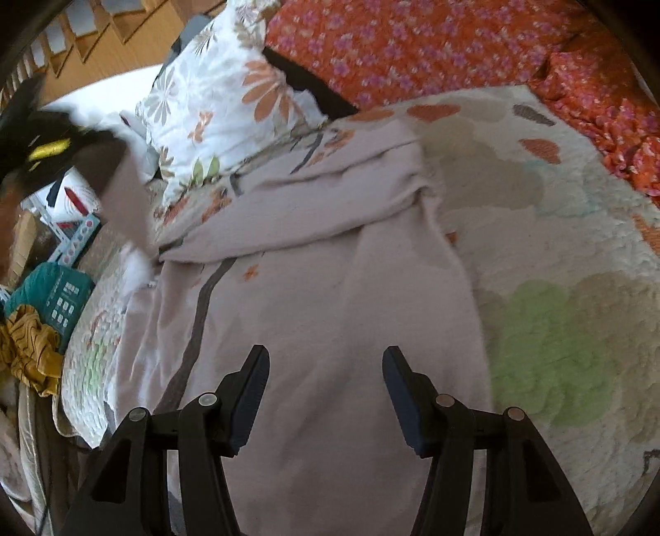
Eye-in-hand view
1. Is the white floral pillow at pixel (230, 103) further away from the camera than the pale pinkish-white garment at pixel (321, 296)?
Yes
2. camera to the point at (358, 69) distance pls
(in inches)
14.5
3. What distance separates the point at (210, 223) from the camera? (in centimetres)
33.0
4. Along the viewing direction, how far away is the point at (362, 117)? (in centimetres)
37.4
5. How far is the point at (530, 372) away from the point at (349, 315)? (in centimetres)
11.4
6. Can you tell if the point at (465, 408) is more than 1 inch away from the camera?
Yes
